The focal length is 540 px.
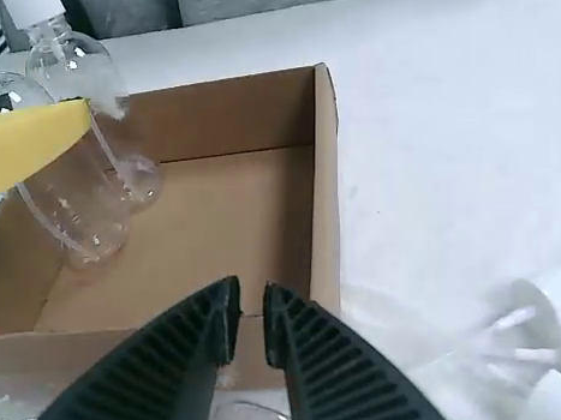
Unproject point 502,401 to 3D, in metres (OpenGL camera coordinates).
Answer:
(0.083, -0.072, -0.204)

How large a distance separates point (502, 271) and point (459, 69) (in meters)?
0.164

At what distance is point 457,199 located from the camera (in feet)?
0.911

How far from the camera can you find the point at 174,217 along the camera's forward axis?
30.2 centimetres

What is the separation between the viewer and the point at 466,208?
0.273 m

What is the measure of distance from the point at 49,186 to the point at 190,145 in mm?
83

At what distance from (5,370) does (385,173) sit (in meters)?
0.206

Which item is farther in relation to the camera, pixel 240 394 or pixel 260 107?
pixel 260 107

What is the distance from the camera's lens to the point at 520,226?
25.8 cm

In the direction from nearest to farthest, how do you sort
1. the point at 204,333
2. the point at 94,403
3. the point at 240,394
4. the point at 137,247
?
the point at 94,403
the point at 204,333
the point at 240,394
the point at 137,247

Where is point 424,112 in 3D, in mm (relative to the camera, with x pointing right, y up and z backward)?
(88, 60, -331)

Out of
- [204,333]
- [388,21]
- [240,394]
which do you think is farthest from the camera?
[388,21]

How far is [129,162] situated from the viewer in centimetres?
30.2

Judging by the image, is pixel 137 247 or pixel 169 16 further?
pixel 169 16

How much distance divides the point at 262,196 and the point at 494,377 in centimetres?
14.8

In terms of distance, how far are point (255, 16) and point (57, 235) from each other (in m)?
0.262

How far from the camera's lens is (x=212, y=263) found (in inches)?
10.79

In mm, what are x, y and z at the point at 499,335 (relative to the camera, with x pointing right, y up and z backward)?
(89, -51, -223)

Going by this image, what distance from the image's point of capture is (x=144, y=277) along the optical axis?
276 millimetres

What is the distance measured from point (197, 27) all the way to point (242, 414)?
347mm

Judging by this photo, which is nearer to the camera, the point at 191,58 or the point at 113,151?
the point at 113,151

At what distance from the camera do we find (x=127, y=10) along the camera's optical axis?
0.478 metres

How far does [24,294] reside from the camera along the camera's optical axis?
0.260m
